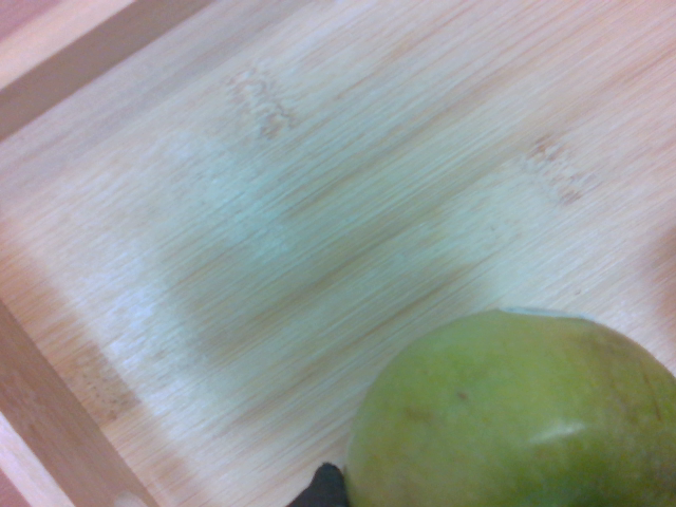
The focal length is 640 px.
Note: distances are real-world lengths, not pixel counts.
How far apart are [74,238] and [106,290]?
0.016 metres

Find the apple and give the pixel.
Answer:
(518, 412)

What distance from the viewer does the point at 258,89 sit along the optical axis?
0.168 m

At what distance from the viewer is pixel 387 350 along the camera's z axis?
0.178 m

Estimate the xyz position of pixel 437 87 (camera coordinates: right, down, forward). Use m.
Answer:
(0.027, -0.045, 0.172)

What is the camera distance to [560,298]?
7.08 inches

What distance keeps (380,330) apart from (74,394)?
84mm

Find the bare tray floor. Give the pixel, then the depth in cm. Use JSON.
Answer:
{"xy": [316, 189], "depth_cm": 17.2}

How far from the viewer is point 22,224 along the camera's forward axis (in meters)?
0.167

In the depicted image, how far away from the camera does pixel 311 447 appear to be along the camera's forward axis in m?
0.179

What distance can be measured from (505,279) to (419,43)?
6.8 centimetres

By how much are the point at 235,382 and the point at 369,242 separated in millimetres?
53

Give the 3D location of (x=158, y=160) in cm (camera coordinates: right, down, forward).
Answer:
(-4.7, -2.5, 16.8)

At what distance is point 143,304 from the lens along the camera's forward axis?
17.1cm

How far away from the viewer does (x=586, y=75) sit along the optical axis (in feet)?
0.574

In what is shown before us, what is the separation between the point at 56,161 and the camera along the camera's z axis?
0.166 m
